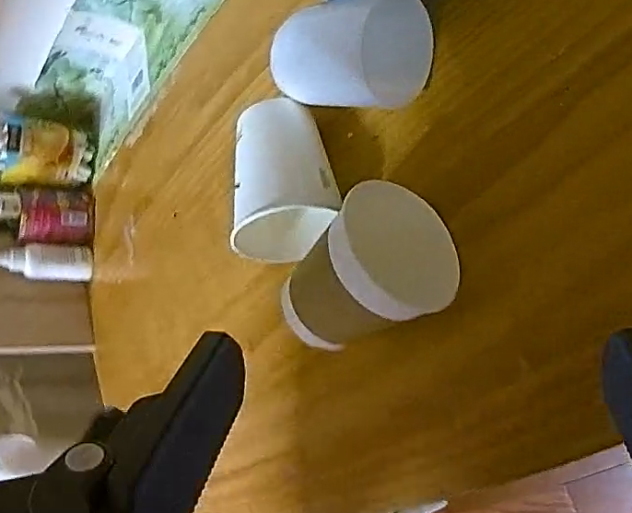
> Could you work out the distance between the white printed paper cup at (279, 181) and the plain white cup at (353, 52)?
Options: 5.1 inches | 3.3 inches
3.3 inches
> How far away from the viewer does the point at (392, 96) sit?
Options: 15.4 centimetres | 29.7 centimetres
29.7 centimetres
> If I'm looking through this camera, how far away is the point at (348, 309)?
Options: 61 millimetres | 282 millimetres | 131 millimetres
282 millimetres
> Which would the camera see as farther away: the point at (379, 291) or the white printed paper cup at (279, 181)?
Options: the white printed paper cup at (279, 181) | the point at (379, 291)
the white printed paper cup at (279, 181)
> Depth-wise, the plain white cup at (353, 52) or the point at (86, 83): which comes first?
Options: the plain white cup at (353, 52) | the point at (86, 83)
the plain white cup at (353, 52)
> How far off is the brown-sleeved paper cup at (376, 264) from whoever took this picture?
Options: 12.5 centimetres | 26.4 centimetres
26.4 centimetres
